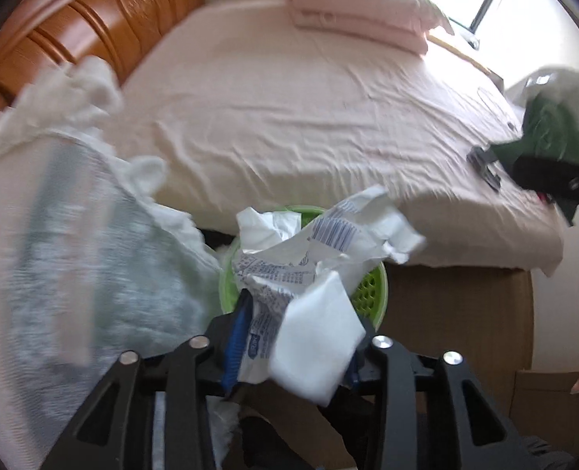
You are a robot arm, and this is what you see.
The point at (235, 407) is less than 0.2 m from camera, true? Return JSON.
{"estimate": false}

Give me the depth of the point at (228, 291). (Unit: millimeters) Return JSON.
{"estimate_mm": 362}

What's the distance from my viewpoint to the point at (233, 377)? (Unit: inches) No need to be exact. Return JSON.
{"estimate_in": 3}

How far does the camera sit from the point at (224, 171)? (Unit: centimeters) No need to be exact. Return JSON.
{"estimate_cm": 46}

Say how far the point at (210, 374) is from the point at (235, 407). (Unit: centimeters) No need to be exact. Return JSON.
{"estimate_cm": 63}

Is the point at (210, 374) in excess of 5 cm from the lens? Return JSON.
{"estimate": true}

